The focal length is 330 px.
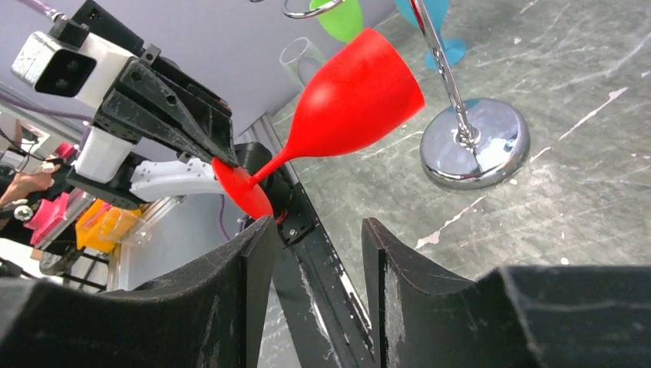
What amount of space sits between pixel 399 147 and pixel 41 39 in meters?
0.453

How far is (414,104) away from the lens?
0.850 feet

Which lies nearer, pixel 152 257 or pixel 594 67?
pixel 594 67

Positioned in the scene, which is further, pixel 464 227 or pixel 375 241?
pixel 464 227

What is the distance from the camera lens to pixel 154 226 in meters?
0.854

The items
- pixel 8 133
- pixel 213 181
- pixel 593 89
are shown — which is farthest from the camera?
pixel 8 133

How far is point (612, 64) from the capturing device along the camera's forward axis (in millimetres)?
430

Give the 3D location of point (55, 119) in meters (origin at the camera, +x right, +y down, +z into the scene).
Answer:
(-0.569, -0.131, 0.680)

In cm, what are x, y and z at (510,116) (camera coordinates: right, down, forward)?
(24.2, -8.8, 44.6)

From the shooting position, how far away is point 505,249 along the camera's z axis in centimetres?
39.0

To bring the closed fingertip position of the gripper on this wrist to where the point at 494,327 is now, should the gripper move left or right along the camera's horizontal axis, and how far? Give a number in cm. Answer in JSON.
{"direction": "right", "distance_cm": 2.3}

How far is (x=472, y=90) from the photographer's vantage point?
530 millimetres

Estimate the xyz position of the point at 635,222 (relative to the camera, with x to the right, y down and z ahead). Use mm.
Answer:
(310, 41, 336)

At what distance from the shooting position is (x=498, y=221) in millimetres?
410

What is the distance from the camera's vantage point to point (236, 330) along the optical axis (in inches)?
3.40

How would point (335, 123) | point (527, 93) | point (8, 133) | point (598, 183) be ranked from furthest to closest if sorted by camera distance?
1. point (8, 133)
2. point (527, 93)
3. point (598, 183)
4. point (335, 123)

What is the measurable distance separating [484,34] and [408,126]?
215mm

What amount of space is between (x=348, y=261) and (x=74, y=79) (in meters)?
0.385

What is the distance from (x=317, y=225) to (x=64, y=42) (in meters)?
0.401

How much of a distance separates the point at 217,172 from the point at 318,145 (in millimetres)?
89

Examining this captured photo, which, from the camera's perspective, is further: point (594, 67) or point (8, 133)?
point (8, 133)

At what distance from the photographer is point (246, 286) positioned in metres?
0.095

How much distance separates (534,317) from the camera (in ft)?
0.101

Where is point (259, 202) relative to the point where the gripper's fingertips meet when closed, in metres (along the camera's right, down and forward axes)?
(-0.058, -0.001, 0.145)

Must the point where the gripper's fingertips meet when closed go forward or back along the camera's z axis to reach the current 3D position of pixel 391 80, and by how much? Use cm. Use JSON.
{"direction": "forward", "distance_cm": 9.8}

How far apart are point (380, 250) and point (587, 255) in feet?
1.174

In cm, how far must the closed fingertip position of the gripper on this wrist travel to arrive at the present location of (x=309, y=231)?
42.0
